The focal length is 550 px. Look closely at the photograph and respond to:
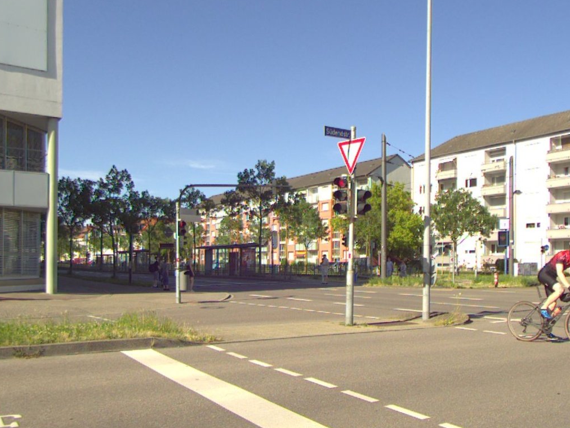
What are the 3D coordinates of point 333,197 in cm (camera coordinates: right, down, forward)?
(106, -33, 1218)

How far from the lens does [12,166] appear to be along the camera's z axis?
21.3m

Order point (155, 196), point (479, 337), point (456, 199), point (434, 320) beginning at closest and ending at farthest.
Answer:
point (479, 337), point (434, 320), point (456, 199), point (155, 196)

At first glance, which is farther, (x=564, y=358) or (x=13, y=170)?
(x=13, y=170)

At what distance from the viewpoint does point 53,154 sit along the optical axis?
72.9ft

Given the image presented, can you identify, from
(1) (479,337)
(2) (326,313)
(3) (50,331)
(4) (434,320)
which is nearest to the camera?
(3) (50,331)

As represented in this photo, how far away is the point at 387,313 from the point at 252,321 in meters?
3.97

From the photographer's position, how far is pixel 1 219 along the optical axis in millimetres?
22003

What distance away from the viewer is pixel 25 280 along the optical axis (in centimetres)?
2283

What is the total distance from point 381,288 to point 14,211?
16160mm

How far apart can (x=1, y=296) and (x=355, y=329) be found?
13.0 metres

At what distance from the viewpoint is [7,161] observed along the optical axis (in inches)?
1023

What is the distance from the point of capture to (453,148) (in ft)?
237

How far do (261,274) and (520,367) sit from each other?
34.1 meters

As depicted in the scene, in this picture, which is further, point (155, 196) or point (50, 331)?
point (155, 196)

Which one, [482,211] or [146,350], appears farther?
[482,211]

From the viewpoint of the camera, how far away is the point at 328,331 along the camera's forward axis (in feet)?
34.2

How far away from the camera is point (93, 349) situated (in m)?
8.06

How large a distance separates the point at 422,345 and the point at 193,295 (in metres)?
13.5

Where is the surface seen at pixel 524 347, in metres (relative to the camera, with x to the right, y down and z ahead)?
(3.87, 2.07, 8.96)

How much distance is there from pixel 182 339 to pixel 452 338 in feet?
15.8

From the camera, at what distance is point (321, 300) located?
1864cm

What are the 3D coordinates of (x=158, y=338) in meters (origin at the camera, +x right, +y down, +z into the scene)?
(-2.01, 1.91, 8.63)
